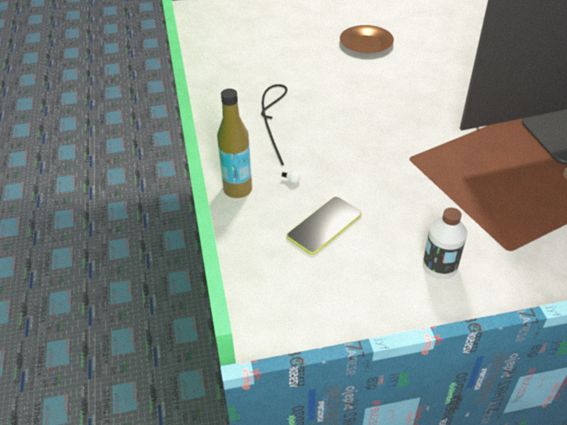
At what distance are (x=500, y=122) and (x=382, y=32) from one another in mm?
523

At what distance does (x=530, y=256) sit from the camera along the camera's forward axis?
45.97 inches

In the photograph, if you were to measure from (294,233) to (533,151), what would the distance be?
0.56m

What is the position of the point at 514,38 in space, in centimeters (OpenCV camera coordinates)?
(41.9, -31.5, 117.1)

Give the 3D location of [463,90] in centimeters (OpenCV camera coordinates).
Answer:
(42.8, -29.0, 153.4)

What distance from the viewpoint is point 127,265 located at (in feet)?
7.42

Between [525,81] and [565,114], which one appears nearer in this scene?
[525,81]

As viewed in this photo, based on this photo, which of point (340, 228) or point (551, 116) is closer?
point (340, 228)

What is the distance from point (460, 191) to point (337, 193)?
247mm

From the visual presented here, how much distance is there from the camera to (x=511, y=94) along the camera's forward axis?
49.84 inches

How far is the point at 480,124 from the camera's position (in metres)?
1.30

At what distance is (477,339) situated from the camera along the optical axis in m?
0.82

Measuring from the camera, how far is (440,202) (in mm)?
1270

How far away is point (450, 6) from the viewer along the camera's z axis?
1.82 metres

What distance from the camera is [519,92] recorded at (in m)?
1.27

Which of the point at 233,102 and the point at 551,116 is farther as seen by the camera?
the point at 551,116

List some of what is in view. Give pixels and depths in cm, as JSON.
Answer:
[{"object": "bottle", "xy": [445, 245], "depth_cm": 107.3}, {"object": "bulb", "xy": [291, 176], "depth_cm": 130.1}]

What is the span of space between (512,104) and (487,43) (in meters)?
0.18
